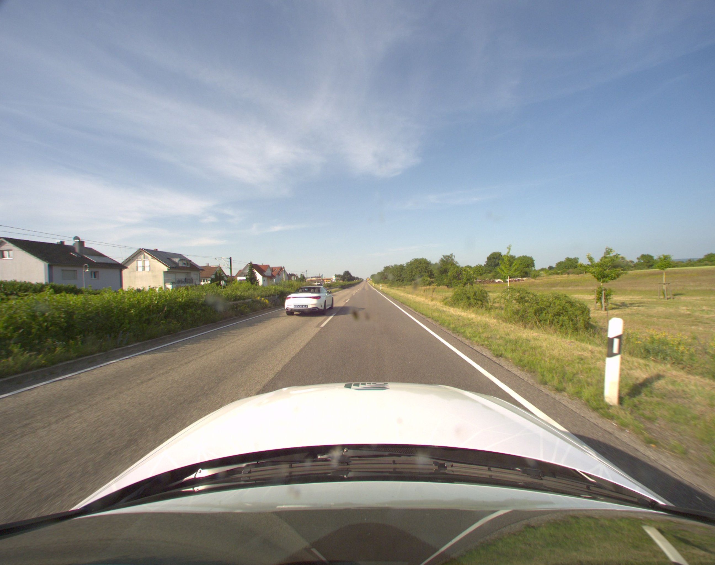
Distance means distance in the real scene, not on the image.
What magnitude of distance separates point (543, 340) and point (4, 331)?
451 inches

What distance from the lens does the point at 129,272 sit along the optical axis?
182 ft

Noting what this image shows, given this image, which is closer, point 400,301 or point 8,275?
point 400,301

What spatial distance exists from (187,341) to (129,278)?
65.0m

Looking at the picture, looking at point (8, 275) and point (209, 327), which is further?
point (8, 275)

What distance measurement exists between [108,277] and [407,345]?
2181 inches

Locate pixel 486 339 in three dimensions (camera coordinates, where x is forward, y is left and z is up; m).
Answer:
(7.11, -3.29, -1.54)

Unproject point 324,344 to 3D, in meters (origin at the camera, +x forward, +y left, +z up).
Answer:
(6.51, 0.92, -1.54)

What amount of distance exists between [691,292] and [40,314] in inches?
1717

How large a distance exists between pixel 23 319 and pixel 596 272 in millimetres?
25252

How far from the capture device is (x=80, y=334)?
5785mm

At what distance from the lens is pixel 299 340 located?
23.2 ft

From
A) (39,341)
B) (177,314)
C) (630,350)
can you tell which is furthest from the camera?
(177,314)

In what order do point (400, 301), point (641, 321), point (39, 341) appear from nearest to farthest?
point (39, 341) → point (641, 321) → point (400, 301)

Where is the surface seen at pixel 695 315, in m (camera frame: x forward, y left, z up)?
(14.11, -17.58, -1.81)

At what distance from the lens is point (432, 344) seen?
21.0 ft

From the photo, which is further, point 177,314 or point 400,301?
point 400,301

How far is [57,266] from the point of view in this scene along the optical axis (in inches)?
1409

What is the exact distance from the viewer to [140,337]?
678cm

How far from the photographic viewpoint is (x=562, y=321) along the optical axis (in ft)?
34.3

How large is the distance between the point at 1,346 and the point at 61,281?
4644 cm

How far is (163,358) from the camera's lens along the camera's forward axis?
5.51 m

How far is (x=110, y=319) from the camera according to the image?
6.49 m
